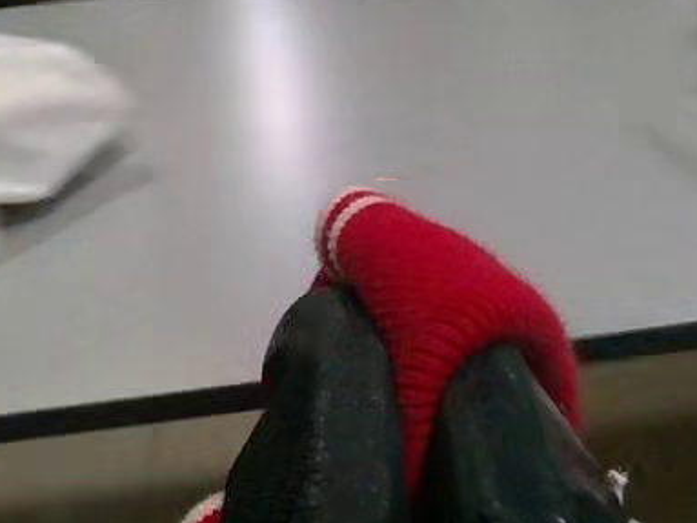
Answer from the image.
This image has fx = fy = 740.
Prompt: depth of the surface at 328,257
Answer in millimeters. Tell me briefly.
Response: It's roughly 89 mm from the lens.

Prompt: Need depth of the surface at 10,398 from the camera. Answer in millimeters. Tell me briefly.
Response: 303 mm or so.

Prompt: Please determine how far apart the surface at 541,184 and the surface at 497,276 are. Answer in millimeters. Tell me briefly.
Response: ~350 mm

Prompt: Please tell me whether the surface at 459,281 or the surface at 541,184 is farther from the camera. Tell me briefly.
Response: The surface at 541,184 sits farther back.

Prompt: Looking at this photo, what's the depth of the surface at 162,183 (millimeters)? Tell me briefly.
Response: That's 454 mm.

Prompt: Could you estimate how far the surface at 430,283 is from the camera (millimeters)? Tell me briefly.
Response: That's 73 mm.

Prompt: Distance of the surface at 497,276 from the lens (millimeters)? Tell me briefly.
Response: The surface at 497,276 sits about 75 mm away.

